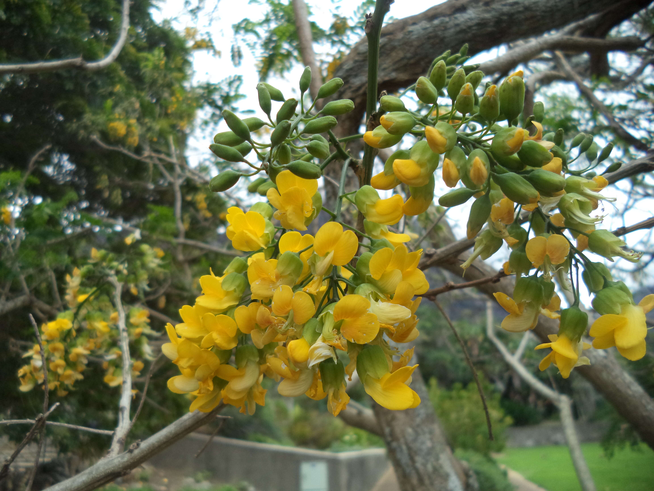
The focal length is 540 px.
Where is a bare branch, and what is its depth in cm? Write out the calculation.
Position in the image: (125, 375)
Edge pixels: (115, 275), (121, 450)
Size in pixels = sqrt((121 - 115)^2 + (450 - 275)^2) = 175 px
True size: about 13.9 cm
Depth = focal length * true size / size in pixels = 540 * 13.9 / 175 = 42.9 cm
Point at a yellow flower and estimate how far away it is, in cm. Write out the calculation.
Position in the image: (293, 199)
Edge pixels: (289, 170), (297, 229)
Size in pixels = sqrt((297 - 289)^2 + (229 - 170)^2) = 60 px
True size: about 2.5 cm
Depth = focal length * true size / size in pixels = 540 * 2.5 / 60 = 22.5 cm
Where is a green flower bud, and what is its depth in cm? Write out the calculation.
Position in the image: (610, 246)
Edge pixels: (588, 236), (639, 258)
Size in pixels = sqrt((639 - 588)^2 + (258 - 236)^2) = 56 px
True size: about 2.3 cm
Depth = focal length * true size / size in pixels = 540 * 2.3 / 56 = 22.2 cm
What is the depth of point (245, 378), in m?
0.239
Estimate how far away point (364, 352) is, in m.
0.219
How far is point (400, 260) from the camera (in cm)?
21.6
